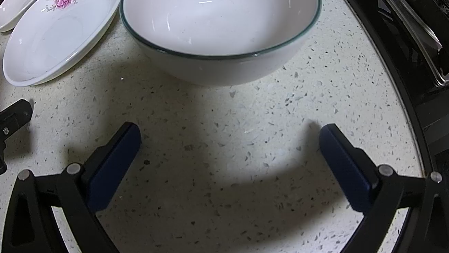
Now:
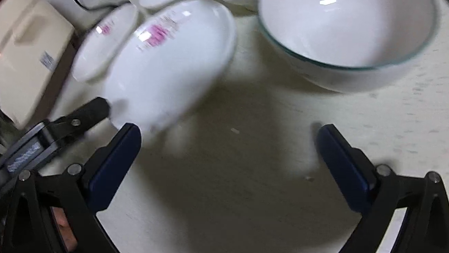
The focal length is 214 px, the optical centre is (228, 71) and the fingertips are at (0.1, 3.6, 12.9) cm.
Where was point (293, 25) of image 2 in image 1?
[166, 9]
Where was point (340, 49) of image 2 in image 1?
[208, 41]
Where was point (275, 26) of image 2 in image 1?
[140, 9]
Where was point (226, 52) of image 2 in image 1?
[103, 23]
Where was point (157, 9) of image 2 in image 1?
out of view
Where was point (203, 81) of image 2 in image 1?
[82, 48]
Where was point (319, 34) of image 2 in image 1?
[194, 25]
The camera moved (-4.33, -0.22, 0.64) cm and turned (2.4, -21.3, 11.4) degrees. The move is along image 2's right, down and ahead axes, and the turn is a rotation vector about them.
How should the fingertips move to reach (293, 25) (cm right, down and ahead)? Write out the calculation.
Same point in image 1: (166, 9)
Lens distortion: too large to triangulate
Depth ≈ 14.8 cm
Right of the camera ≈ 4.7 cm
Down from the camera ≈ -3.3 cm
From the fingertips = (right, down, depth) - fingertips = (4.7, -3.3, 14.8) - (0.1, 3.6, 12.9) = (4.6, -6.9, 1.9) cm
Would the fingertips close on that exact spot? no
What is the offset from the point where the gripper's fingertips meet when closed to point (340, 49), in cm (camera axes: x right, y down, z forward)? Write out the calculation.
Same point in image 1: (208, 41)
Lens distortion: too large to triangulate
Depth ≈ 14.0 cm
Right of the camera ≈ 8.1 cm
Down from the camera ≈ -1.6 cm
From the fingertips = (right, down, depth) - fingertips = (8.1, -1.6, 14.0) - (0.1, 3.6, 12.9) = (8.0, -5.2, 1.1) cm
Would the fingertips close on that exact spot? no
